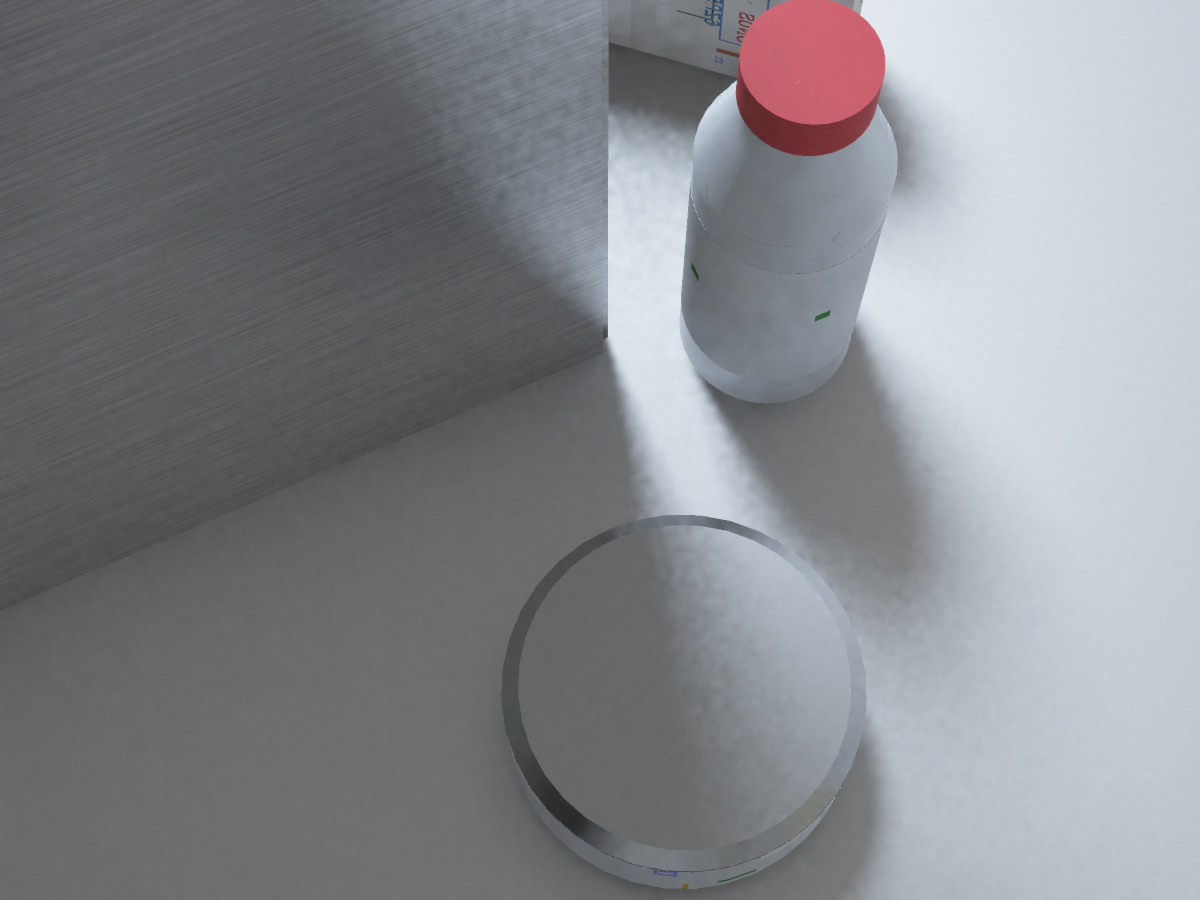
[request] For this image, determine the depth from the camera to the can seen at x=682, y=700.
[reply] 45.8 centimetres
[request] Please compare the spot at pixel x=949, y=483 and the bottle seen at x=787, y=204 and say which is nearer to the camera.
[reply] The bottle seen at x=787, y=204
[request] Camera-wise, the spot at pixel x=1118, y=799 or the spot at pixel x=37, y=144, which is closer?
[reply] The spot at pixel x=37, y=144
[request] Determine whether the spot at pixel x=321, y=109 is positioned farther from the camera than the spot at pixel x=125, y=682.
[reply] No
